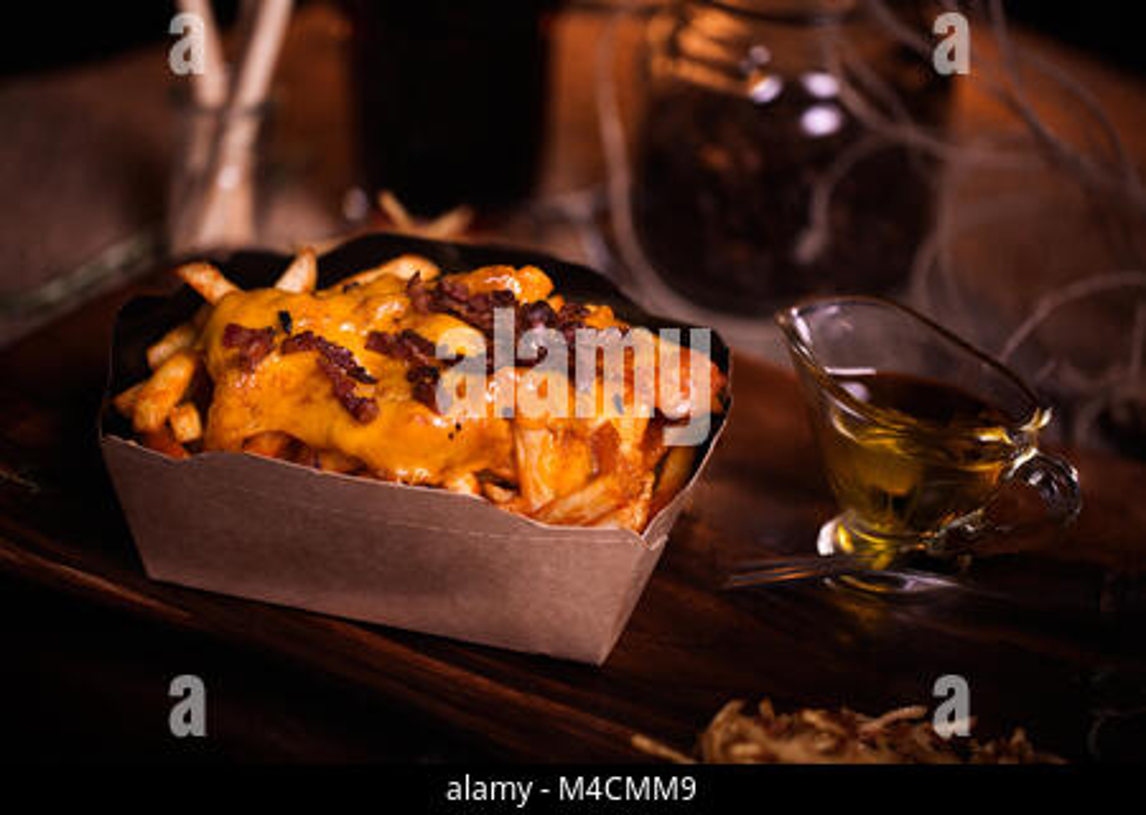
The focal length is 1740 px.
Measured in 3D, the distance from the spot at pixel 772,429 to the crispy bacon piece at 459,301 is 5.5 in.
The distance from the camera to the spot at pixel 930,370 is 20.8 in.
From where the picture was taken, the pile of french fries at 513,490 is about 18.4 in away.
The actual distance between the french fry at 396,271 and the olive oil at 910,457 is close to 6.3 in.
The crispy bacon piece at 459,301 has a depth from the camera of 19.0 in.
Measured point to point, the brown paper food box at 370,515 and the pile of french fries at 513,490 are 1.6 in apart.
Relative to the camera, the olive oil at 910,457 sits at a depth of 19.1 in.
The z-distance from the camera to the brown paper food box at 370,515 is 17.8 in.
